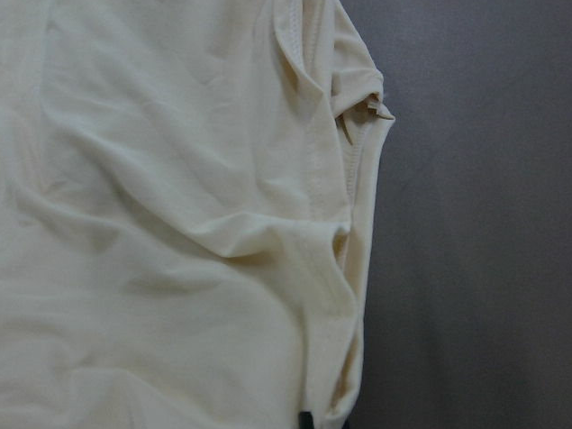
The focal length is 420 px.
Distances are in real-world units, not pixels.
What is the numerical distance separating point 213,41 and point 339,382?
218 mm

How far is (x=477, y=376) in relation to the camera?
220 millimetres

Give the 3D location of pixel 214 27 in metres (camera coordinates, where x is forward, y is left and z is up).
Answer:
(0.270, 0.046, 0.122)

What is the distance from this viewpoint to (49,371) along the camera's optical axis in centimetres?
21.4

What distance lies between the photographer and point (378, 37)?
0.900ft

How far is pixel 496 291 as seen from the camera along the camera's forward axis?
229mm

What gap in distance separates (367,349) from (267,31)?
0.201m

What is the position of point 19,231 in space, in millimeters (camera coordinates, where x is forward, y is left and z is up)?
(247, 158, -10)

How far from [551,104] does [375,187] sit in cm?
12.3

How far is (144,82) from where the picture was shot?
10.56 inches

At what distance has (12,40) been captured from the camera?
282mm

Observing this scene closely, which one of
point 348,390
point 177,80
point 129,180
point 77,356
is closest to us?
point 348,390

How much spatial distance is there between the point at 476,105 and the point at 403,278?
11.8 centimetres

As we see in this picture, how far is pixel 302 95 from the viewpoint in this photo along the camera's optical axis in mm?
247

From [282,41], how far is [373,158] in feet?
0.293

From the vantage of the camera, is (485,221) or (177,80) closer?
(485,221)

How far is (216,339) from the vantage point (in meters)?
0.221

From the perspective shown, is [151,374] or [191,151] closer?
[151,374]

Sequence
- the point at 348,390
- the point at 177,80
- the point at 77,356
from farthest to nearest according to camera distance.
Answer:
1. the point at 177,80
2. the point at 77,356
3. the point at 348,390

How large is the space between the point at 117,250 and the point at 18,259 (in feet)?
0.193

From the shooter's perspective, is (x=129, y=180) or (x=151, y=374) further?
(x=129, y=180)

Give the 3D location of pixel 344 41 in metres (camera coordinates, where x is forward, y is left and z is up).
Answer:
(0.258, -0.036, 0.107)

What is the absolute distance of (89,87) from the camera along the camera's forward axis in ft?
0.885
